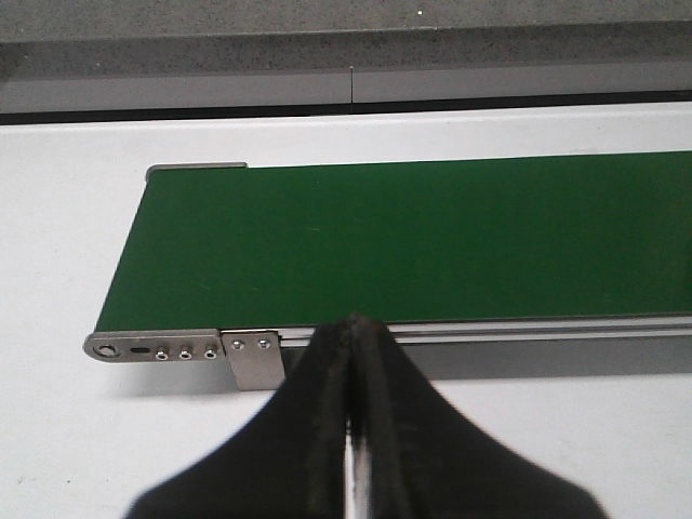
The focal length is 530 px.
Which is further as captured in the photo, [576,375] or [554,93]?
[554,93]

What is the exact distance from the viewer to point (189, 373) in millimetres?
372

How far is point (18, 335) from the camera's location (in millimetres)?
396

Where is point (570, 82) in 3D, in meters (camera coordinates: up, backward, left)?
(0.161, -0.563, -0.235)

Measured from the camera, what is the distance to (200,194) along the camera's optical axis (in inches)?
15.62

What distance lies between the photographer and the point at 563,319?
1.030ft

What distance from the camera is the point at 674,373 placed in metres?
0.364

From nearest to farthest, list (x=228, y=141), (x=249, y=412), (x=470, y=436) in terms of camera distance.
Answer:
1. (x=470, y=436)
2. (x=249, y=412)
3. (x=228, y=141)

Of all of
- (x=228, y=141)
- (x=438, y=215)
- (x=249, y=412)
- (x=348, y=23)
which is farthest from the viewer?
(x=228, y=141)

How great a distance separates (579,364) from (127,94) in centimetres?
49.6

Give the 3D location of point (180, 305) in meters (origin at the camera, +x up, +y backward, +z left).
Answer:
(-0.043, -0.327, 0.103)

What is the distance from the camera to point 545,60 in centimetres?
53.8

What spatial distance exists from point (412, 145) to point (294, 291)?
10.32 inches

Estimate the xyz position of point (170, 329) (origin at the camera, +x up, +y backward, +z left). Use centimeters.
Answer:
(-5.5, -31.5, 10.5)

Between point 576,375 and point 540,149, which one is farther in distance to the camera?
point 540,149

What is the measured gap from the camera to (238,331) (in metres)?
0.314

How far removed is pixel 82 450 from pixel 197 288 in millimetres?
125

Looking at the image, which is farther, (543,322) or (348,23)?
(348,23)

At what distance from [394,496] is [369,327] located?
0.049 meters

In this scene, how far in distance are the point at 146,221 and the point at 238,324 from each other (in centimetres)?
11.9

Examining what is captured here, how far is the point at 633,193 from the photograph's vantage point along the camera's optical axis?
0.384 m

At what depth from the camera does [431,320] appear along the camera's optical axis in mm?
314

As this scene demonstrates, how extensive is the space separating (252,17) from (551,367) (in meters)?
0.418
